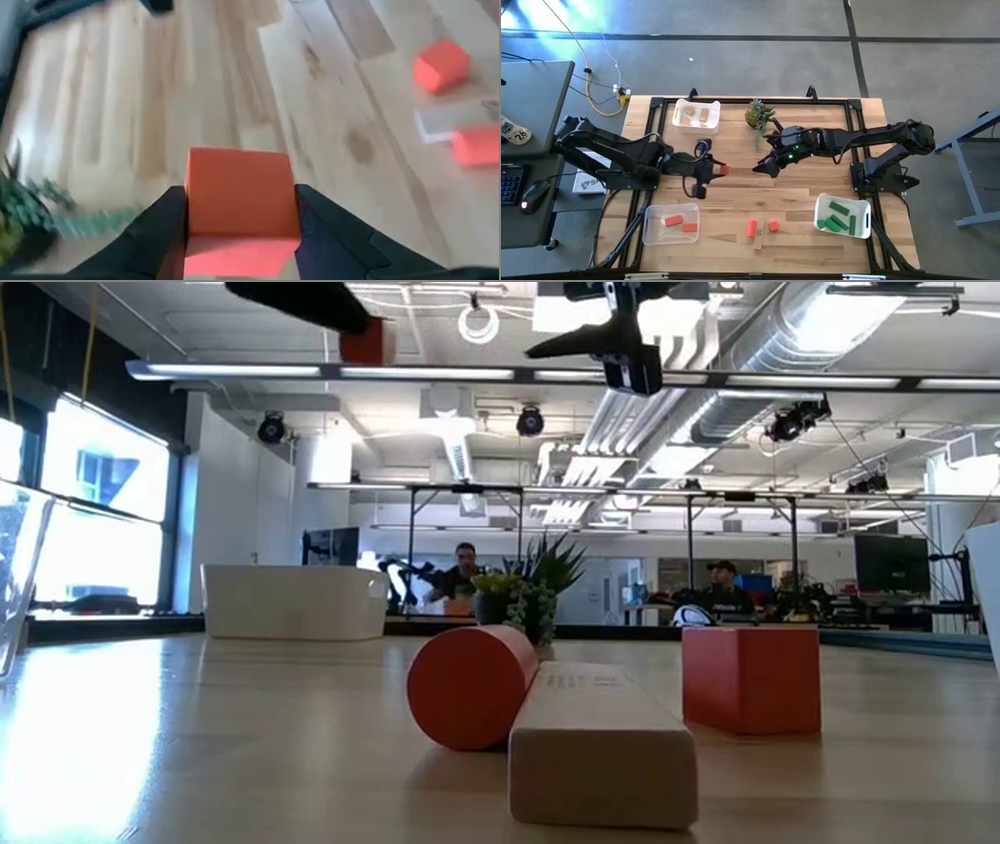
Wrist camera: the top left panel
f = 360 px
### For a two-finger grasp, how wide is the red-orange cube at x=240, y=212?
Around 29 millimeters, I'd say.

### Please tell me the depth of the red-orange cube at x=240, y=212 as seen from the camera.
The camera is 93 millimeters from the red-orange cube at x=240, y=212.

